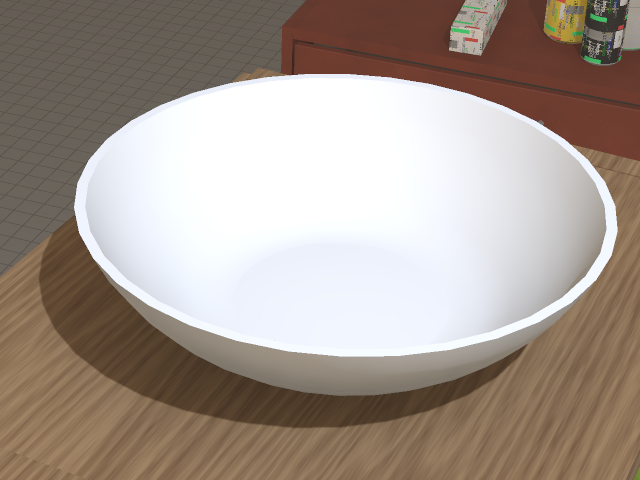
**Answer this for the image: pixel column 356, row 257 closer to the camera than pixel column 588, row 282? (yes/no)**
No.

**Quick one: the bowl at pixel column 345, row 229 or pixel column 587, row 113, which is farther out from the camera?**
pixel column 587, row 113

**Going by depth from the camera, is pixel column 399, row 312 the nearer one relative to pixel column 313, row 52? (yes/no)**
Yes.

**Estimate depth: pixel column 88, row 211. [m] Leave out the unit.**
0.420

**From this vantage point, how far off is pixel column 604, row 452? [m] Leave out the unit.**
0.402

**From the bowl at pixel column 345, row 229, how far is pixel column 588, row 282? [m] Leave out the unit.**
0.106

